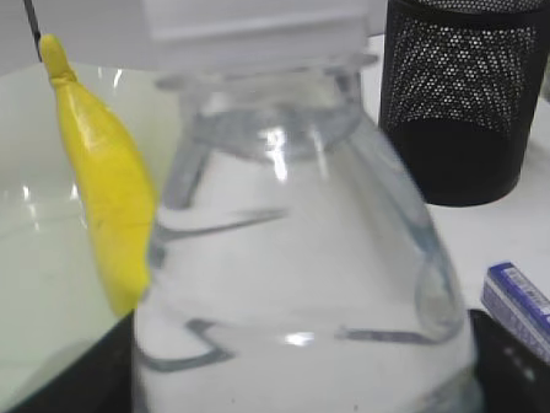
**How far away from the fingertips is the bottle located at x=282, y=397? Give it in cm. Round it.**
3

